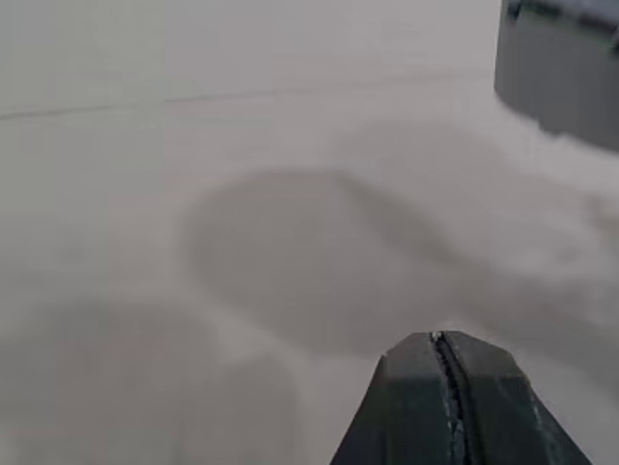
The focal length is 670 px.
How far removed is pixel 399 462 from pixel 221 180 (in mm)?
200

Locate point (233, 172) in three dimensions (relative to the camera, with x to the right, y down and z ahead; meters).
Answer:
(-0.028, -0.022, 0.261)

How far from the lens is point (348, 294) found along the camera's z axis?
0.728ft

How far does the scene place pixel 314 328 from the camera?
0.207 m

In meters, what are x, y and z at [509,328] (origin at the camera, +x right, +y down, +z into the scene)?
(0.068, 0.032, 0.221)

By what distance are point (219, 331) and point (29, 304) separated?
5.3 cm

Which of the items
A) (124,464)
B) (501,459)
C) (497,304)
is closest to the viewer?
(501,459)

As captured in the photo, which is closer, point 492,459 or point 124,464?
point 492,459

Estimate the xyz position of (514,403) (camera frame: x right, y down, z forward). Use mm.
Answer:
(22, 19, 70)

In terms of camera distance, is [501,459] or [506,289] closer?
[501,459]

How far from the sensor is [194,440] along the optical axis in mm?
170

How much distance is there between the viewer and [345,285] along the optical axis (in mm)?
224

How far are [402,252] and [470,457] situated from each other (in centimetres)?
18.1

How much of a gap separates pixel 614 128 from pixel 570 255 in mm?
149

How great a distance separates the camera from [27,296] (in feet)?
0.650

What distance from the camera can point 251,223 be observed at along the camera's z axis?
240 millimetres

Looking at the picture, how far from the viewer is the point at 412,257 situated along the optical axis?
0.795 ft

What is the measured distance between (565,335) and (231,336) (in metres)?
0.113

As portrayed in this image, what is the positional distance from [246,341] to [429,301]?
66mm

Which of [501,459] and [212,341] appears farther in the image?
[212,341]

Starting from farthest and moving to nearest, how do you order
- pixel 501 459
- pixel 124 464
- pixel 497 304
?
1. pixel 497 304
2. pixel 124 464
3. pixel 501 459

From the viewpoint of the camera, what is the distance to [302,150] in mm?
280

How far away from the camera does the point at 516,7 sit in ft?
0.421
